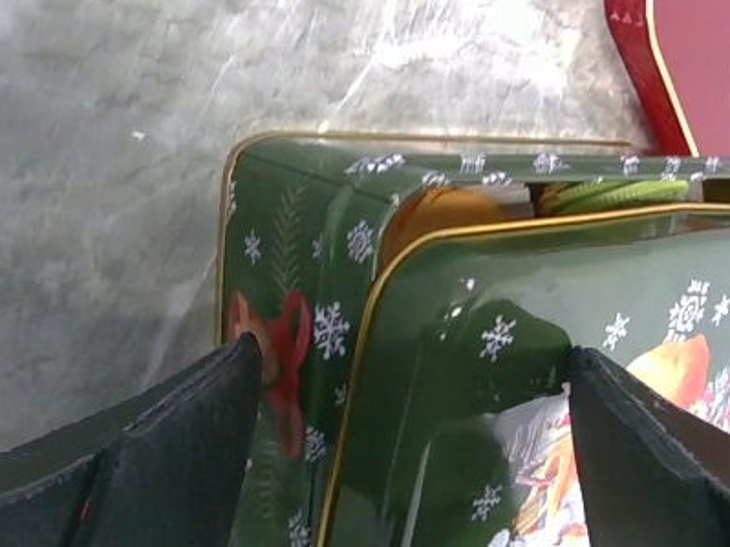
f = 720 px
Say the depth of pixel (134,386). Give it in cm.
That's 16.4 cm.

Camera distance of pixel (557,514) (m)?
Somewhere near 0.167 m.

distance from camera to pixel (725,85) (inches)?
About 11.2 in.

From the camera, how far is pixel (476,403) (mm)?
Estimated at 132 mm.

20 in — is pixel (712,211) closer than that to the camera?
Yes

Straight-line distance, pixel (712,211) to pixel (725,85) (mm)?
Around 124 mm, point to point.

